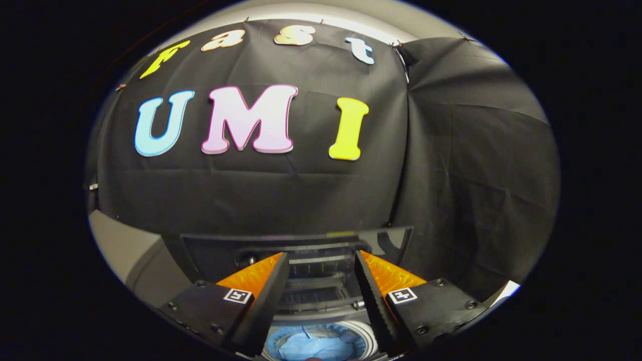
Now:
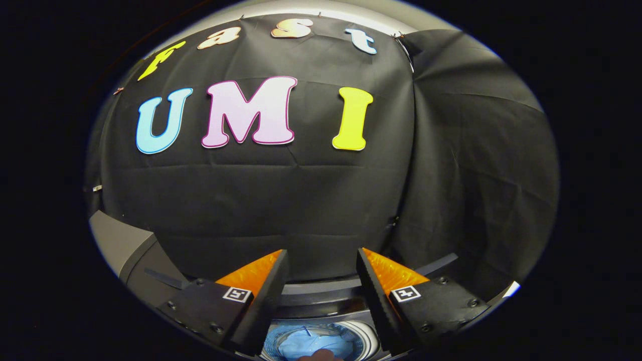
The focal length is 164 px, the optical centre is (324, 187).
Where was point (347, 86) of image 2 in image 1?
[345, 96]
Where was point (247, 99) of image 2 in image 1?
[248, 106]
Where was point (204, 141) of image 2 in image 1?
[204, 146]
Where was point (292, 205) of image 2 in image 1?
[289, 211]
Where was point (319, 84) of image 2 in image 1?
[318, 94]
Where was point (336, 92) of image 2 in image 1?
[334, 102]
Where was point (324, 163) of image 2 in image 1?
[320, 172]
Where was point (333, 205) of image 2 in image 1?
[329, 212]
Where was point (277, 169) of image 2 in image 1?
[276, 176]
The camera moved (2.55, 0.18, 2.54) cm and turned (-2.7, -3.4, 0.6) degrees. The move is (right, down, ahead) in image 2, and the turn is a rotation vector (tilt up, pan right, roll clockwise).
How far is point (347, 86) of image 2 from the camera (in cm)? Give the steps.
Same point in image 1: (345, 96)
Lens distortion: too large to triangulate
Depth: about 56.8 cm
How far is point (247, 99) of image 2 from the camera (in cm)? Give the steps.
Same point in image 1: (248, 106)
Lens distortion: too large to triangulate
Depth: about 47.9 cm
